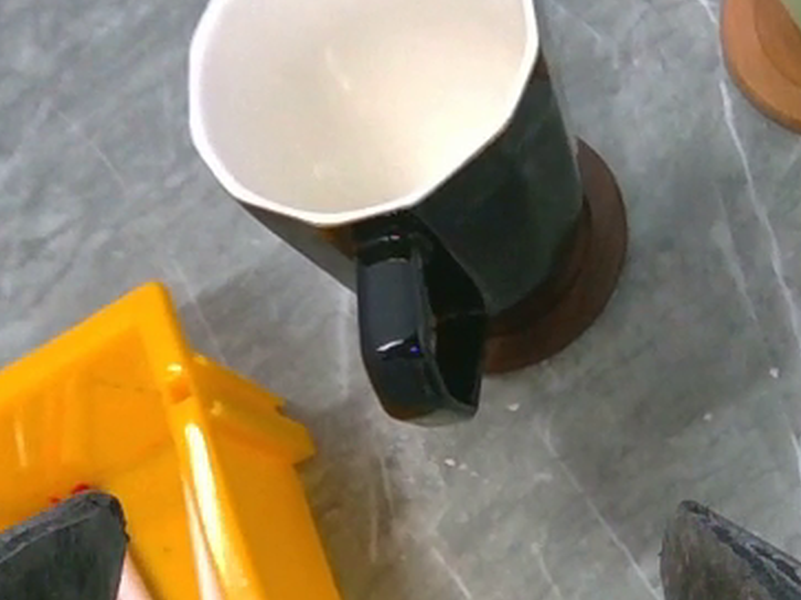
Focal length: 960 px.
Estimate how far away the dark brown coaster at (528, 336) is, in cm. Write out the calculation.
Physical size ≈ 6.9 cm
Edge pixels: (522, 367), (615, 179)
Size in the image = √((615 - 522)² + (367 - 179)²) = 210 px
Depth = focal length × physical size / size in the image = 960 × 6.9 / 210 = 31.5 cm
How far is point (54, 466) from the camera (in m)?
0.32
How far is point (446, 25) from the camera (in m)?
0.24
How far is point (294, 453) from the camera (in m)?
0.31
